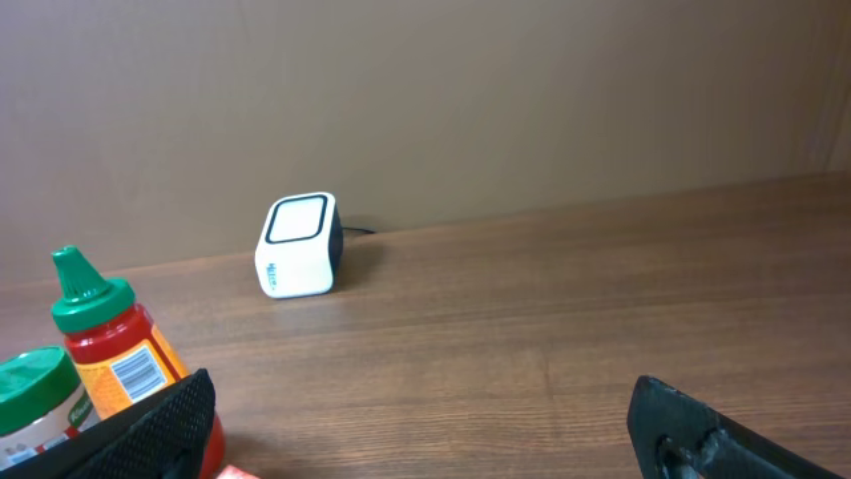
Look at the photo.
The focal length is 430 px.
Prompt: The gripper tips — how far from the jar near column 48, row 413?
Response: 13.1 inches.

Prompt: how far ahead along the gripper direction is the bottle near column 128, row 363
Response: 5.0 inches.

Prompt: Based on this wrist cam shot, is the bottle near column 128, row 363 left of where the TCP is now? Return a boolean.
Response: True

